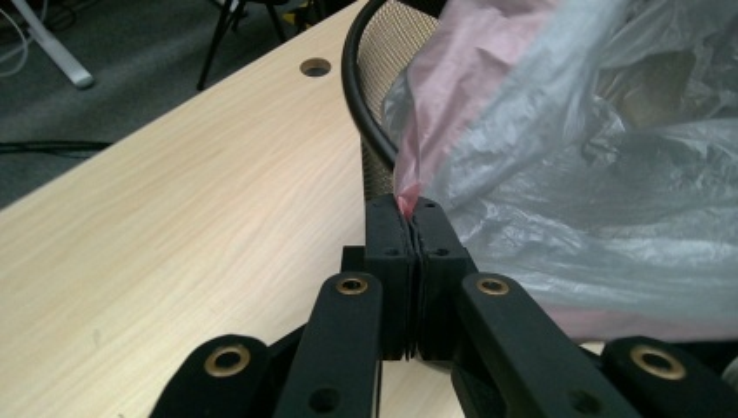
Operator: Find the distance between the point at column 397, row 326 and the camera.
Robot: The point at column 397, row 326 sits 84 millimeters from the camera.
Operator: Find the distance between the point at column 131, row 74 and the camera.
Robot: The point at column 131, row 74 sits 1571 millimeters from the camera.
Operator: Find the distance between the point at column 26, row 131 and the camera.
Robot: The point at column 26, row 131 sits 1378 millimeters from the camera.
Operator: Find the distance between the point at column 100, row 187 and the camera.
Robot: The point at column 100, row 187 sits 463 millimeters from the camera.
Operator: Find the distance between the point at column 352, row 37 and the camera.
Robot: The point at column 352, row 37 sits 188 millimeters from the camera.
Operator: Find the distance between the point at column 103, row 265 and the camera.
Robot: The point at column 103, row 265 sits 405 millimeters from the camera.
